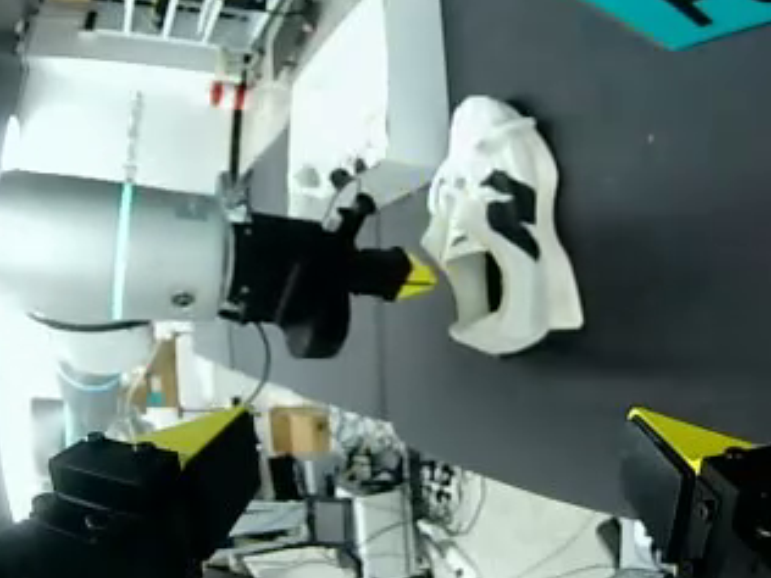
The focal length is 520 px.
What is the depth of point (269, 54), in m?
4.336
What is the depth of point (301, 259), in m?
0.377
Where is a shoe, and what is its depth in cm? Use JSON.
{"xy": [496, 184], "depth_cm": 50.3}
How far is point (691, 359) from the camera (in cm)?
38.6
